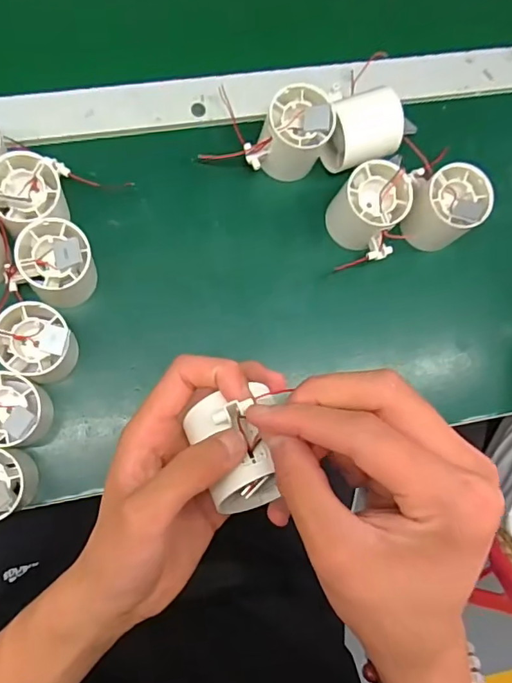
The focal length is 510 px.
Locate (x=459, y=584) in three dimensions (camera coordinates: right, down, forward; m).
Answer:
(0.080, 0.097, 0.200)

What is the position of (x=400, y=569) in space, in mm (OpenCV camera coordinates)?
(58, 93, 203)

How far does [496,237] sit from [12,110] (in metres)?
0.442

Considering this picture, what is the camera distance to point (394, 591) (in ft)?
0.669

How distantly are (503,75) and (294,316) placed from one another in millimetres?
311

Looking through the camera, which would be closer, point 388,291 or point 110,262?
point 110,262

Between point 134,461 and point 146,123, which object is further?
point 146,123

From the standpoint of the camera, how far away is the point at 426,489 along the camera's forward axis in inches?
7.73

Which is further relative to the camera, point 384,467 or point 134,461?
point 134,461

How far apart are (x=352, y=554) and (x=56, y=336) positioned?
25.3 cm

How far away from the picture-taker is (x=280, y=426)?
0.726 ft

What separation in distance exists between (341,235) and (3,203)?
0.277 meters

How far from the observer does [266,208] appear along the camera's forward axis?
1.527 feet

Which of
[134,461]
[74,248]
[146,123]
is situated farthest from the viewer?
[146,123]

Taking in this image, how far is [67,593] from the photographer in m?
0.248

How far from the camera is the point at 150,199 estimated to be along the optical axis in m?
0.444

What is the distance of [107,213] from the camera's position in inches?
17.00

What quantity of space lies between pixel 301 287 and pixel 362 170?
10.3cm

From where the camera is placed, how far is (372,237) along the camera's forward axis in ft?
1.497

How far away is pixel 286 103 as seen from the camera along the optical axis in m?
0.441

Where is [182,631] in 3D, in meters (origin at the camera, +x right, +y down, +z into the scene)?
(-0.055, 0.220, 0.358)

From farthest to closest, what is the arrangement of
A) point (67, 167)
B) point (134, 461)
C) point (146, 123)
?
point (146, 123) > point (67, 167) > point (134, 461)

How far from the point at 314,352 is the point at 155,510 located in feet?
0.843
